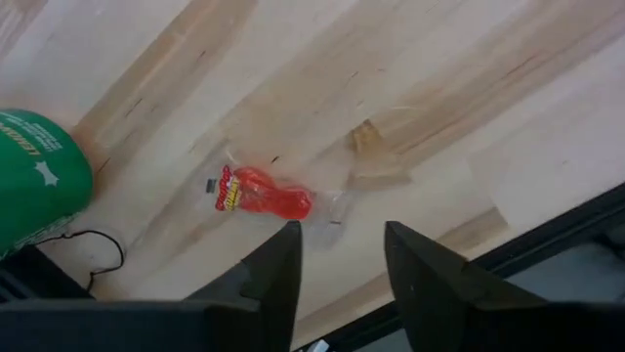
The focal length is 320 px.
The along-axis distance from the fingertips to the green can at pixel [38, 181] works out to 3.3 cm.
Centering the claw on the green can at pixel [38, 181] means moving it 13.3 cm left and 0.7 cm up.
